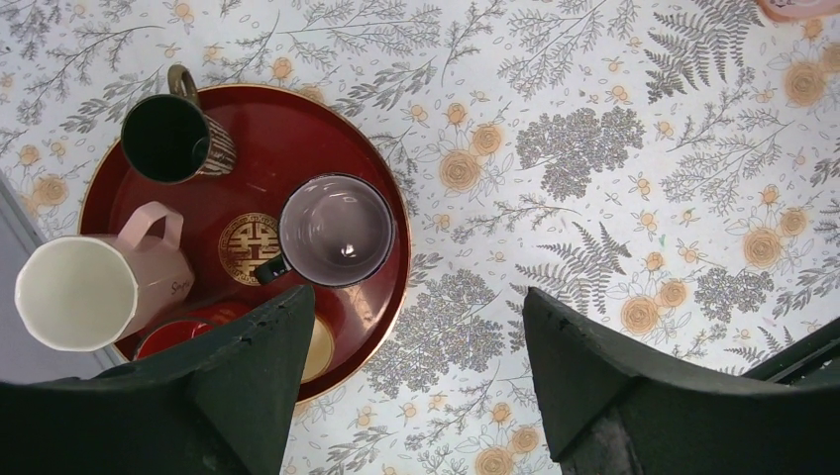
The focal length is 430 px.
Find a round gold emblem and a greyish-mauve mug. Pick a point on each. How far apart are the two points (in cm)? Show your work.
Round gold emblem: pixel (249, 242), depth ≈ 41.1 cm
Greyish-mauve mug: pixel (337, 217), depth ≈ 40.2 cm
Difference in the image plane ≈ 9.1 cm
Depth difference = 41.1 - 40.2 = 0.9 cm
Straight-line distance = √(difference in the image plane² + depth difference²) = √(9.1² + 0.9²) = 9.1 cm
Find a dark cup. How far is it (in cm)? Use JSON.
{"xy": [179, 148], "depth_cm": 37.0}
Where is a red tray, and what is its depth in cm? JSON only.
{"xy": [295, 139], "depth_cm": 40.7}
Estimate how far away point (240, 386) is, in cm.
9.0
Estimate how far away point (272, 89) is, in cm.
38.2
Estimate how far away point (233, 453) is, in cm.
8.7
